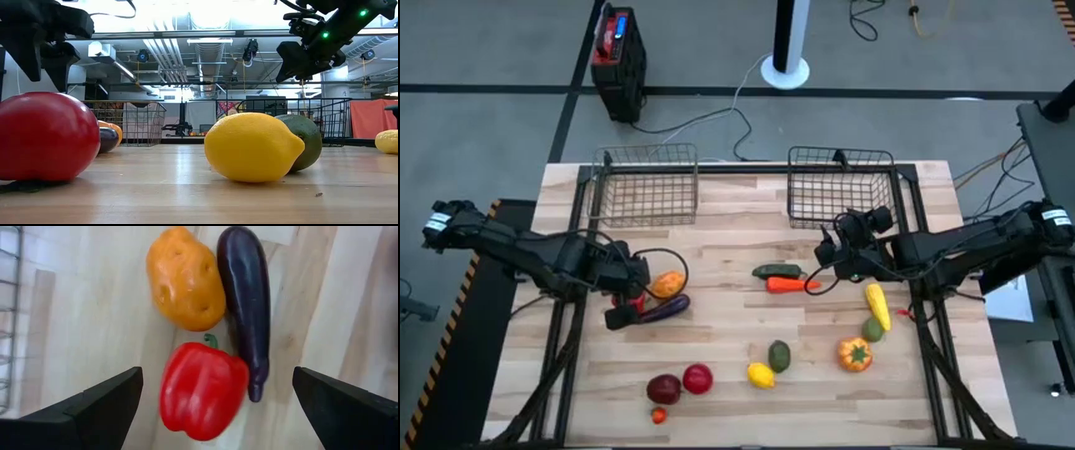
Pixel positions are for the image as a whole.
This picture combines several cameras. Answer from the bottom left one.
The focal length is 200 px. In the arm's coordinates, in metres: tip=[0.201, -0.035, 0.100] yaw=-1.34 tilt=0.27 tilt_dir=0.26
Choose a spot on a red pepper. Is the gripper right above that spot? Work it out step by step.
Red pepper: pixel (202, 390)
Spot straight below the gripper: (214, 361)
Error right in the picture ~ -0.009 m
Error up in the picture ~ -0.021 m
Picture right, in the arm's axes = (cos(yaw), sin(yaw)) = (cos(-1.34), sin(-1.34)) = (0.229, -0.973)
Picture up, in the arm's axes = (-sin(yaw), cos(yaw)) = (0.973, 0.229)
Move = error right * picture right + error up * picture up = -0.009 * (0.229, -0.973) + (-0.021) * (0.973, 0.229) = (-0.022, 0.004) m
New position = tip + move = (0.201, -0.035) + (-0.022, 0.004) = (0.179, -0.031) m
Length of the move = sqrt((-0.022)**2 + 0.004**2) = 0.022 m
Lined up (within 0.02 m)? 0.022 >= 0.02, so no
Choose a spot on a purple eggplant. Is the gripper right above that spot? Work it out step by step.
Purple eggplant: pixel (245, 301)
Spot straight below the gripper: (214, 361)
Error right in the picture ~ 0.030 m
Error up in the picture ~ 0.048 m
Picture right, in the arm's axes = (cos(yaw), sin(yaw)) = (cos(-1.34), sin(-1.34)) = (0.229, -0.973)
Picture up, in the arm's axes = (-sin(yaw), cos(yaw)) = (0.973, 0.229)
Move = error right * picture right + error up * picture up = 0.030 * (0.229, -0.973) + 0.048 * (0.973, 0.229) = (0.054, -0.018) m
New position = tip + move = (0.201, -0.035) + (0.054, -0.018) = (0.255, -0.053) m
Length of the move = sqrt(0.054**2 + (-0.018)**2) = 0.057 m
Lined up (within 0.02 m)? 0.057 >= 0.02, so no
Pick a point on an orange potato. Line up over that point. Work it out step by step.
Orange potato: pixel (184, 280)
Spot straight below the gripper: (214, 361)
Error right in the picture ~ -0.023 m
Error up in the picture ~ 0.063 m
Picture right, in the arm's axes = (cos(yaw), sin(yaw)) = (cos(-1.34), sin(-1.34)) = (0.229, -0.973)
Picture up, in the arm's axes = (-sin(yaw), cos(yaw)) = (0.973, 0.229)
Move = error right * picture right + error up * picture up = -0.023 * (0.229, -0.973) + 0.063 * (0.973, 0.229) = (0.056, 0.037) m
New position = tip + move = (0.201, -0.035) + (0.056, 0.037) = (0.257, 0.002) m
Length of the move = sqrt(0.056**2 + 0.037**2) = 0.067 m
Lined up before moving (within 0.02 m)? 0.067 >= 0.02, so no
